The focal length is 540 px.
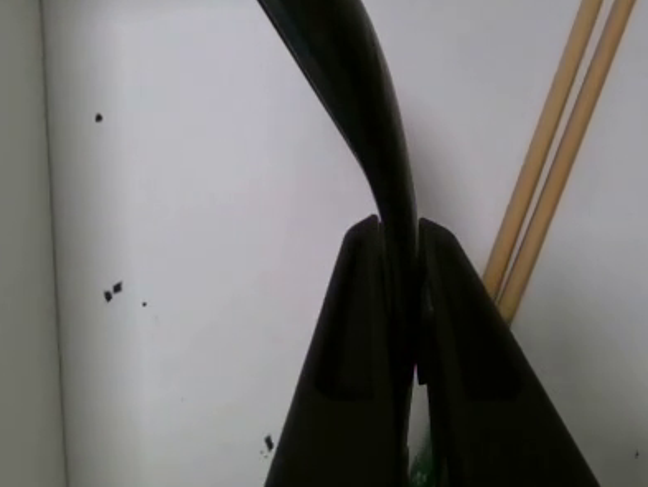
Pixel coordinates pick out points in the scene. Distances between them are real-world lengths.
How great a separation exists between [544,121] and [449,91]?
0.03 meters

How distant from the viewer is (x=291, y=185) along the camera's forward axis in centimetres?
19.5

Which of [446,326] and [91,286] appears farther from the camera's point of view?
[91,286]

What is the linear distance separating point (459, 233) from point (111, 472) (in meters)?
0.15

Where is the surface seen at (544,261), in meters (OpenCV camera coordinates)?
(0.074, 0.006, 0.175)

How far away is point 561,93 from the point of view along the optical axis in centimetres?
17.6

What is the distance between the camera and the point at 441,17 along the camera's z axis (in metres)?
0.19

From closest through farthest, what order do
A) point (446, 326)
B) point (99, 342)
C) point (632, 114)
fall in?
1. point (446, 326)
2. point (632, 114)
3. point (99, 342)

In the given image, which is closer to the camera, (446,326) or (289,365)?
(446,326)

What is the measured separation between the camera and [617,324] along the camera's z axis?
0.17 m

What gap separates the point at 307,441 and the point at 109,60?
0.621ft

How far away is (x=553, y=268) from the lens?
0.17 metres

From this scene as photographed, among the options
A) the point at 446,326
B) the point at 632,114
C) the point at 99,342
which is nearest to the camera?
the point at 446,326

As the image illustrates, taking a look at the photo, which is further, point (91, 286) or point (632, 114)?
point (91, 286)

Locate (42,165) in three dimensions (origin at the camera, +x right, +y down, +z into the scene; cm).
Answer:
(-10.5, -2.9, 20.8)

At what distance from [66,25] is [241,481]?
0.613 ft

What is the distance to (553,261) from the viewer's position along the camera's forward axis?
6.88 inches

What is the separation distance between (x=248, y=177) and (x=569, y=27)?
124mm

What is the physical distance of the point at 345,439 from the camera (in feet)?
0.24

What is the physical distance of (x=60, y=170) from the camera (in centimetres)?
21.3

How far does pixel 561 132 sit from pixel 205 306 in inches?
5.47

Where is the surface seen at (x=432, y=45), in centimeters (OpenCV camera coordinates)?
(3.9, -7.0, 18.8)

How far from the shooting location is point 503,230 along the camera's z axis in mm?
177
